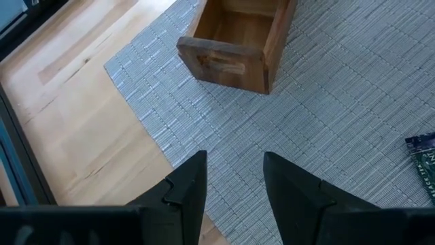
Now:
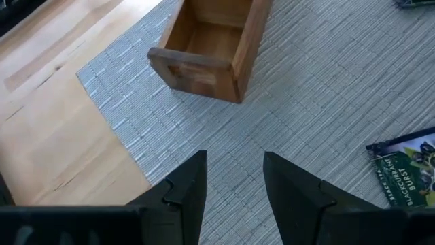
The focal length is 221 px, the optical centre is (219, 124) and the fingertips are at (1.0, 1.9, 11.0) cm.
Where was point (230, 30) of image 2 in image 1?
[257, 19]
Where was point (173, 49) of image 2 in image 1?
[203, 38]
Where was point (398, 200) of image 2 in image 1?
out of view
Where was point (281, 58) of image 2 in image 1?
[310, 47]
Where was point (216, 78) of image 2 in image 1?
[246, 68]
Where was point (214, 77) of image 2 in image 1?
[243, 66]
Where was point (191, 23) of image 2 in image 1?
[217, 12]
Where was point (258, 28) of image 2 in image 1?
[288, 16]
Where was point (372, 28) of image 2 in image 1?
[413, 13]
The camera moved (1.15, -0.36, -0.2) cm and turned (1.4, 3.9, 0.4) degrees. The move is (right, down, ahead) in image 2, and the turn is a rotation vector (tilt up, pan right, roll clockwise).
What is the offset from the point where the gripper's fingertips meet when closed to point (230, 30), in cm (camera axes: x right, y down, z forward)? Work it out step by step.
Match in image 1: (257, 19)
Lens distortion: small
Corrected for the turn = (257, 19) rotated by (-1.4, -3.9, -0.4) degrees = (241, 26)
Shift in x = 241 - 230 = 11 px
Pixels from centre = 241 - 219 = 22 px
Depth = (focal length * move right - pixels from centre * move ahead) / shift = (221 * 1.15 - 22 * (-0.2)) / 11 = (254.15 - (-4.4)) / 11 = 258.55 / 11 = 23.5 cm
Right of the camera = (x - centre x) * depth / focal length = (230 - 219) * 23.5 / 221 = 1.2 cm
Down from the camera = (y - centre y) * depth / focal length = (30 - 124) * 23.5 / 221 = -10.0 cm
From the fingertips = (right, down, depth) - fingertips = (1.2, -10.0, 23.5) - (1.0, 1.9, 11.0) = (0.2, -11.9, 12.5) cm
Between the fingers? no
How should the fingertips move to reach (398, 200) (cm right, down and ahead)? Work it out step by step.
Match in image 1: out of view, so can't triangulate
Estimated depth ≈ 17.2 cm
Right of the camera ≈ 14.2 cm
Down from the camera ≈ 6.0 cm
From the fingertips = (right, down, depth) - fingertips = (14.2, 6.0, 17.2) - (1.0, 1.9, 11.0) = (13.2, 4.1, 6.2) cm
Between the fingers? no
